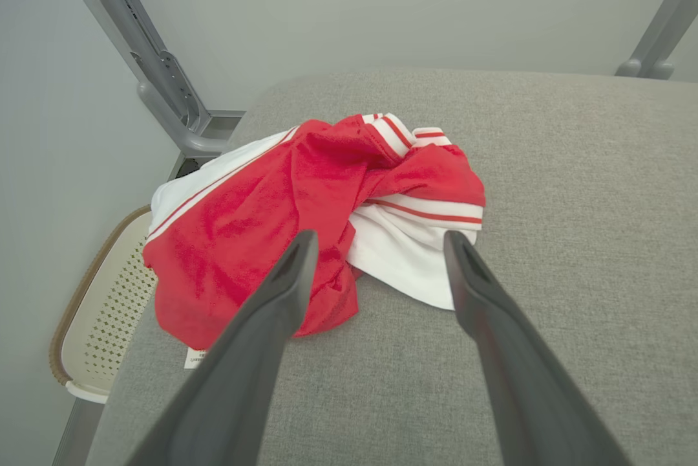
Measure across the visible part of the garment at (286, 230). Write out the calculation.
True size ≈ 23.3 cm
Edge pixels: (144, 257), (483, 195)
Size in the image = √((483 − 144)² + (257 − 195)²) = 345 px
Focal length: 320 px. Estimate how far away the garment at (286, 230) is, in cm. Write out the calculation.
Distance = focal length × true size ÷ size in the image = 320 × 23.3 ÷ 345 = 21.6 cm
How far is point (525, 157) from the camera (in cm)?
27.6
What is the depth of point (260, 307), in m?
0.07
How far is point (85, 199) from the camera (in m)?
0.48
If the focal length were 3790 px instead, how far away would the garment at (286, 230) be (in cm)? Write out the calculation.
Distance = focal length × true size ÷ size in the image = 3790 × 23.3 ÷ 345 = 256.0 cm
